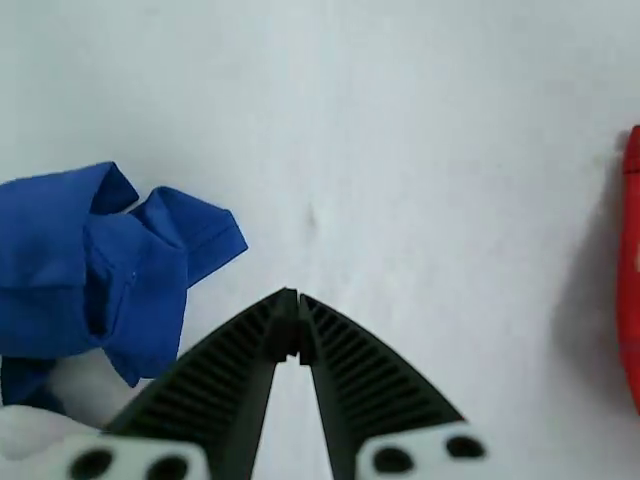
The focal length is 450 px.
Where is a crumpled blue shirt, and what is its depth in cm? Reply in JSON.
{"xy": [95, 266], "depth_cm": 16.4}
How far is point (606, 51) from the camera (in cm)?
18.9
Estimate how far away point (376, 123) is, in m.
0.203
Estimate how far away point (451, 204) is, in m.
0.203
